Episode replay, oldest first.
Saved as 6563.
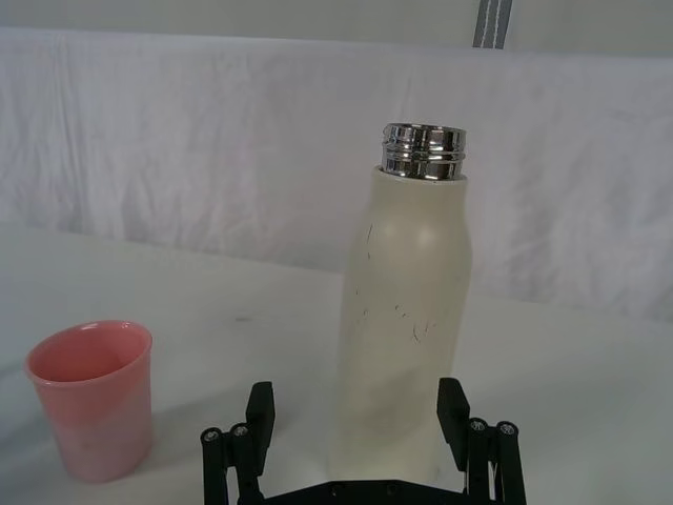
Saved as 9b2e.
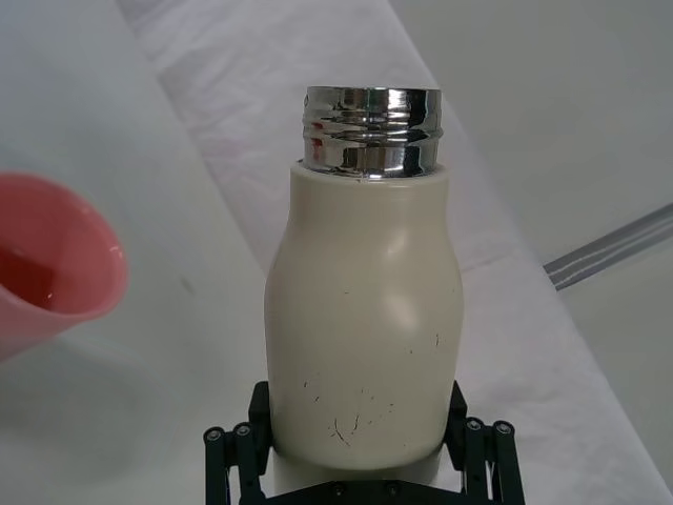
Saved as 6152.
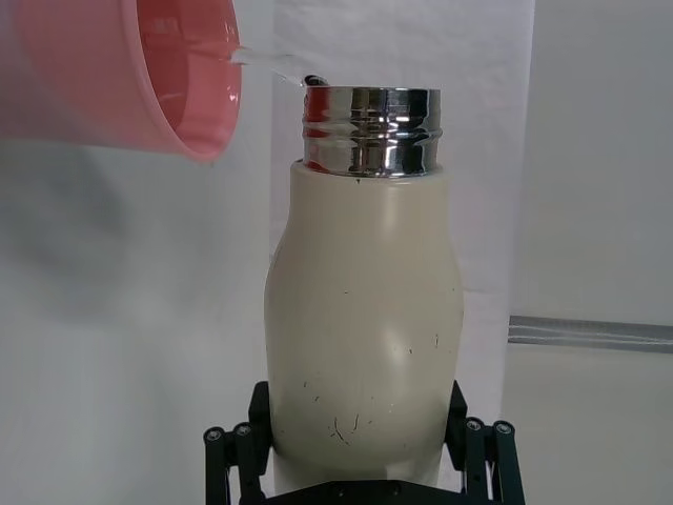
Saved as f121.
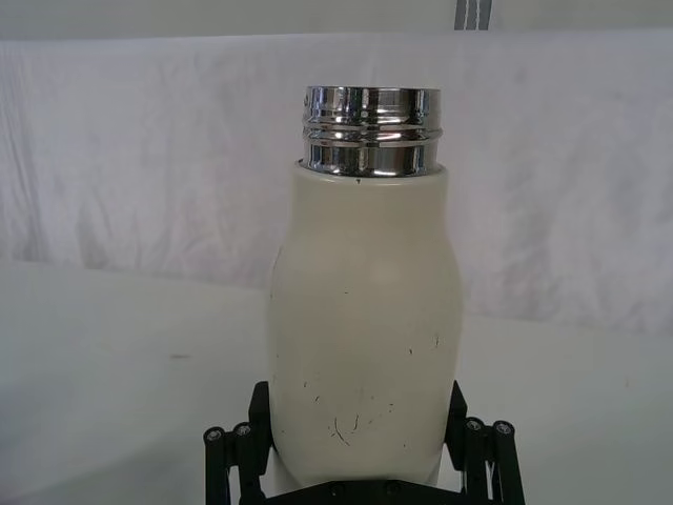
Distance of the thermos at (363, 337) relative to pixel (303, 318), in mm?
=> about 19 millimetres
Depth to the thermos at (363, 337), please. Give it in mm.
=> about 120 millimetres
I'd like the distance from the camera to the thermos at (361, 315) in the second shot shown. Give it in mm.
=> about 120 millimetres
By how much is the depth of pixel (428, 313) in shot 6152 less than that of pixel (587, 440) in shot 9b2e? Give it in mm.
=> 400 millimetres
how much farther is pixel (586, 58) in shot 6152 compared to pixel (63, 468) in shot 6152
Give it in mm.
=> about 475 millimetres
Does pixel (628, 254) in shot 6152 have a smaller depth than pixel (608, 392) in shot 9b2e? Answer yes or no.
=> no
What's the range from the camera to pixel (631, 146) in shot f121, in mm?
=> about 447 millimetres
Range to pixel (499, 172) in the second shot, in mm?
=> about 708 millimetres
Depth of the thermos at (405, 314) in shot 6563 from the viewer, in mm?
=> about 199 millimetres
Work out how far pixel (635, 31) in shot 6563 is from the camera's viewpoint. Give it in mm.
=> about 653 millimetres
